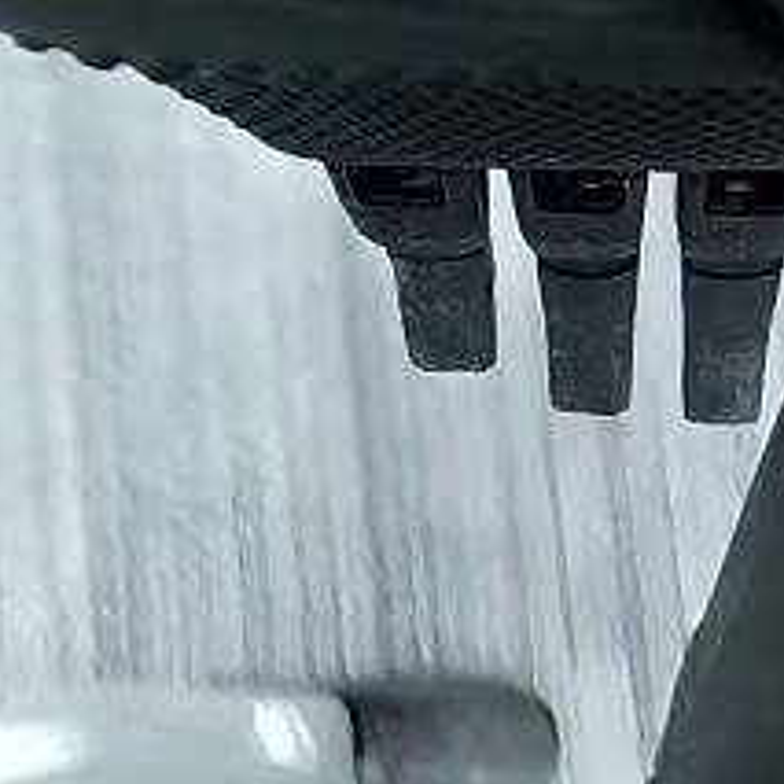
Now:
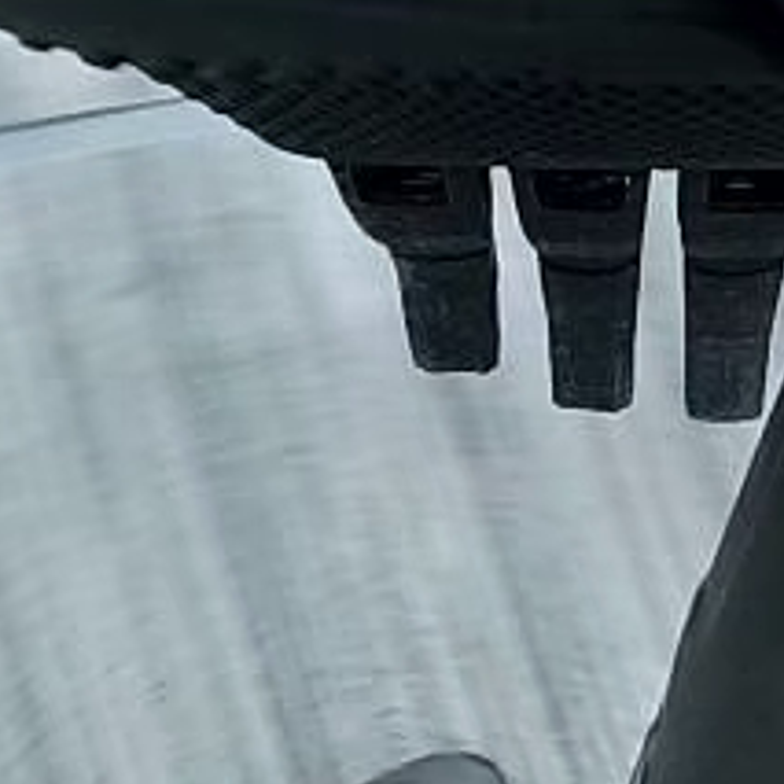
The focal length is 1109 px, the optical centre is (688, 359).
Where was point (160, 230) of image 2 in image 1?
out of view
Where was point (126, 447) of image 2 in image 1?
out of view
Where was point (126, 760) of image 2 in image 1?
out of view
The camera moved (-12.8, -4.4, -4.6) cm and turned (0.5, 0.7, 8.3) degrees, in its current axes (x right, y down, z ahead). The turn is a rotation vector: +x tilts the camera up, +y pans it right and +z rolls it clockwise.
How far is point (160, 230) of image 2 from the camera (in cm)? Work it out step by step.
Match in image 1: out of view, so can't triangulate
Depth: about 55.8 cm
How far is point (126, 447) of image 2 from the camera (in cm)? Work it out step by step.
Match in image 1: out of view, so can't triangulate
Depth: about 53.8 cm
